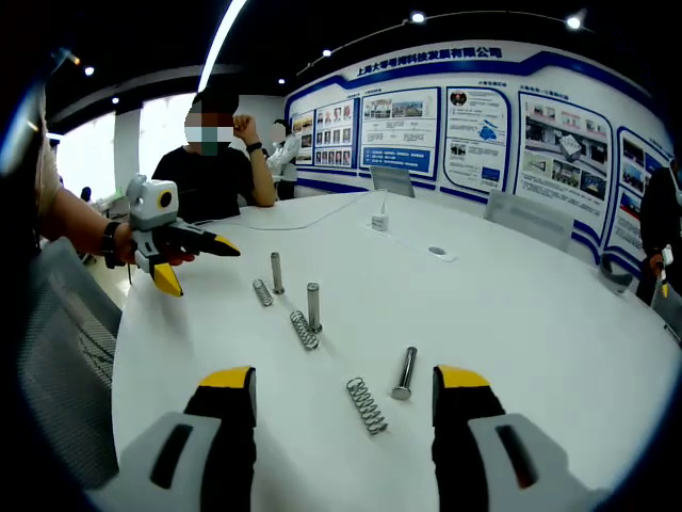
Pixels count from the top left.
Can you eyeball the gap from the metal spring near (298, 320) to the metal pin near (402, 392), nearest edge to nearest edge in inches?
3.3
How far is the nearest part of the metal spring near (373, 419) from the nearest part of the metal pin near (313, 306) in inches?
2.8
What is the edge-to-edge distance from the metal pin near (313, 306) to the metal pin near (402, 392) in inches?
3.7
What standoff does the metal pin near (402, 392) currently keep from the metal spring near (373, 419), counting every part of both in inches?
0.6
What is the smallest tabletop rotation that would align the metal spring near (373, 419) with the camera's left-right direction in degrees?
69
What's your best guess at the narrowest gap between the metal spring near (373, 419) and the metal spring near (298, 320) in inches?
2.0
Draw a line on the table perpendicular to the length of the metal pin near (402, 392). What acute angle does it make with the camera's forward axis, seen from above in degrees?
64
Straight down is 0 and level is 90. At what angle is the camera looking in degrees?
65
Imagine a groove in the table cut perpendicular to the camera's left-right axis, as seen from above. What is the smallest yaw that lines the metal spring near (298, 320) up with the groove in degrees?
31
